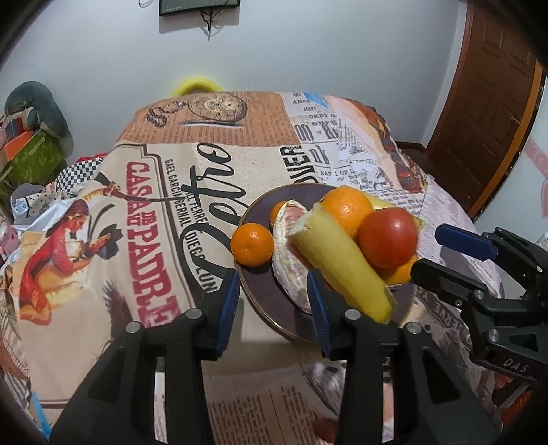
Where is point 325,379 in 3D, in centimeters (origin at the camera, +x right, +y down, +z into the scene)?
(4.1, 12.8, 12.9)

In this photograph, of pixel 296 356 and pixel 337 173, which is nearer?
pixel 296 356

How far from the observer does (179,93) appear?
2.932ft

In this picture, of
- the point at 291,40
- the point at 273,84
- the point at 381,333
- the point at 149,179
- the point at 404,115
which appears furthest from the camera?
the point at 404,115

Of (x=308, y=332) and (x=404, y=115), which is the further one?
(x=404, y=115)

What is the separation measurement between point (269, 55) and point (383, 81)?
0.868 m

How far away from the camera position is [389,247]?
0.414ft

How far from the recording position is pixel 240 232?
157 mm

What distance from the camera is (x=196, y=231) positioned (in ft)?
0.680

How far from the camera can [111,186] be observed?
0.216 meters

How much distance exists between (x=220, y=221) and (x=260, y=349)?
13.7cm

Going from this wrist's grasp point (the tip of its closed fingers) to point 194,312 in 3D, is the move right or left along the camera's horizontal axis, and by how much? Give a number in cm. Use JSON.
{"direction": "left", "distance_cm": 3.2}

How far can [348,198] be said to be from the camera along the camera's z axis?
0.566 feet

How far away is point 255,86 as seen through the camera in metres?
1.026

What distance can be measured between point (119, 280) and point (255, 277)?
131 mm

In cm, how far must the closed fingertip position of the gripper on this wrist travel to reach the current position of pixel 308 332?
5.7

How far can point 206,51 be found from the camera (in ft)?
2.578

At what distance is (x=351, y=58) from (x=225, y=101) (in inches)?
44.21

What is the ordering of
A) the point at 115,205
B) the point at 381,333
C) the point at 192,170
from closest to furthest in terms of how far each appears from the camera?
1. the point at 381,333
2. the point at 115,205
3. the point at 192,170

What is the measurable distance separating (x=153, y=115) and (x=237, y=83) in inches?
34.07

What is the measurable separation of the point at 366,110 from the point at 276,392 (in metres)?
0.609

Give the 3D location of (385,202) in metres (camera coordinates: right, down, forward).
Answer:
(0.125, -0.021, 0.214)

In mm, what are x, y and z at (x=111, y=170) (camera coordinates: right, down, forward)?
(-230, -71, 225)

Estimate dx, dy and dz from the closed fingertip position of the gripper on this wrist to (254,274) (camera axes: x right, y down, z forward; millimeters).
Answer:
(-16, 9, 36)

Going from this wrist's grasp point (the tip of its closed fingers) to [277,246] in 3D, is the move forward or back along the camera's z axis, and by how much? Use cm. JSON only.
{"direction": "forward", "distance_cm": 3.4}

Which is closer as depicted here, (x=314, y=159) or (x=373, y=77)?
(x=314, y=159)

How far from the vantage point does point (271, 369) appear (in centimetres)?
13.4
